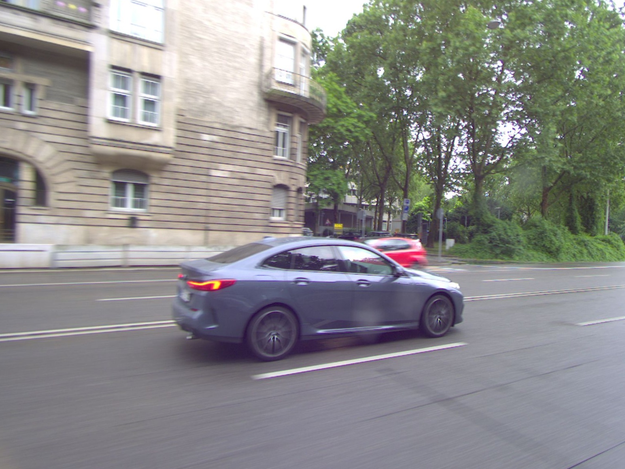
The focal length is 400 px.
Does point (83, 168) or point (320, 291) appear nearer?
point (320, 291)

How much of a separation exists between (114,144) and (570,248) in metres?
33.8

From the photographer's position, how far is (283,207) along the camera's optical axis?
20.8 m

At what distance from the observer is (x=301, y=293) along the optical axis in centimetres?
487

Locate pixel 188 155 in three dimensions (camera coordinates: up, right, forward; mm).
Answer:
(3388, -5554, 18259)

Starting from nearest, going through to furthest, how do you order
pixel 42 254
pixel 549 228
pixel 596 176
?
pixel 42 254, pixel 549 228, pixel 596 176

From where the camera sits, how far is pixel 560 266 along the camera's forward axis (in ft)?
66.9

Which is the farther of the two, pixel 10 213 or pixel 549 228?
pixel 549 228

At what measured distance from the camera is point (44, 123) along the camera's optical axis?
15.8 meters

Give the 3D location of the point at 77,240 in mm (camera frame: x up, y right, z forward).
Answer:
(-244, -9281, 16409)

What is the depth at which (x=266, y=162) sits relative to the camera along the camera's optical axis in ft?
65.4

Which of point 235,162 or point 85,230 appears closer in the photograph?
point 85,230

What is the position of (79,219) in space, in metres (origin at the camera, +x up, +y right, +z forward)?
(0.56, -9.24, 16.42)

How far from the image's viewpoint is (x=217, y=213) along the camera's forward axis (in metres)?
18.9

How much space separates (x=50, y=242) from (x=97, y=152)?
4026 mm

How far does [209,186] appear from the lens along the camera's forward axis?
18.7 metres

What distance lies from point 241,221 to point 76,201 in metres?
6.71

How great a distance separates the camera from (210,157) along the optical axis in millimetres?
18711

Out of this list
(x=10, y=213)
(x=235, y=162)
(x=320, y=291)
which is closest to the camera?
(x=320, y=291)

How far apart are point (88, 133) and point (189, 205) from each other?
15.2 feet

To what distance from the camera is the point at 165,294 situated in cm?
423

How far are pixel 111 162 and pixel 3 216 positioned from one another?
426 cm

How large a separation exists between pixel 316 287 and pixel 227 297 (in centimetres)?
114
